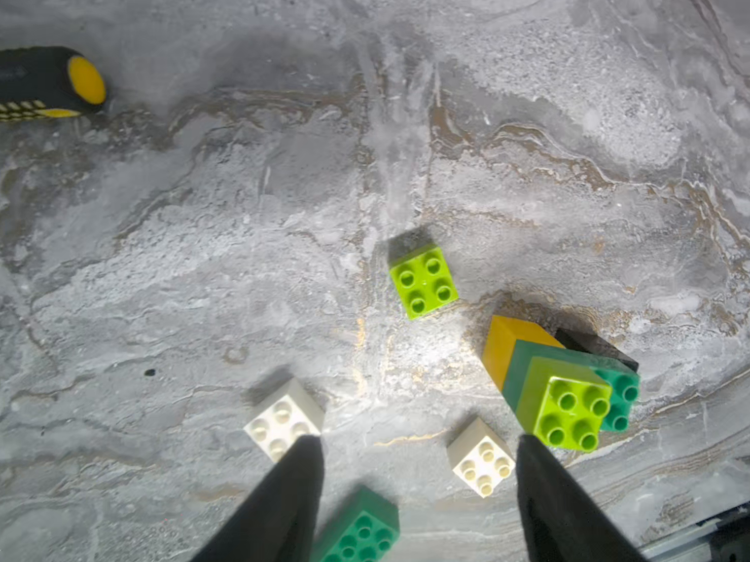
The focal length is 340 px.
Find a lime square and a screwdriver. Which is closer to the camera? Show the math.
Lime square: at (424, 282), depth ~ 19.3 cm
Screwdriver: at (19, 83), depth ~ 14.8 cm
Comparison: 14.8 < 19.3
Closer to the camera: screwdriver
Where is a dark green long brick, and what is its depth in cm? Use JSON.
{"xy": [357, 538], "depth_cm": 22.0}
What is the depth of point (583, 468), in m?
0.25
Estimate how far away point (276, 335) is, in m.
0.21
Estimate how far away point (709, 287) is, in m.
0.24
